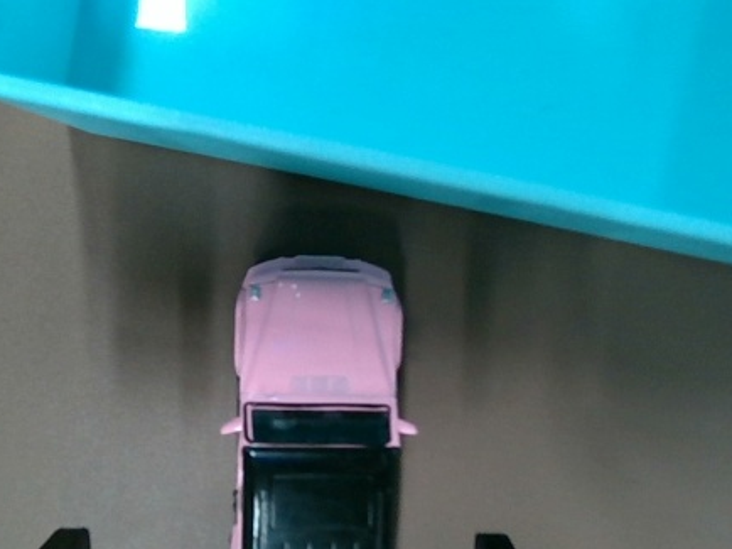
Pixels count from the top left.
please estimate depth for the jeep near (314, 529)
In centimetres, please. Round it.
17 cm from the camera.
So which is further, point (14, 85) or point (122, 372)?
Point (122, 372) is further.
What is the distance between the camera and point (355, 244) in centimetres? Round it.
Estimated at 21 cm.
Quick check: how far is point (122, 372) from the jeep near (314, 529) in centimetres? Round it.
They're about 8 cm apart.
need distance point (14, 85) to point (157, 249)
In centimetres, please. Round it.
10 cm or so.
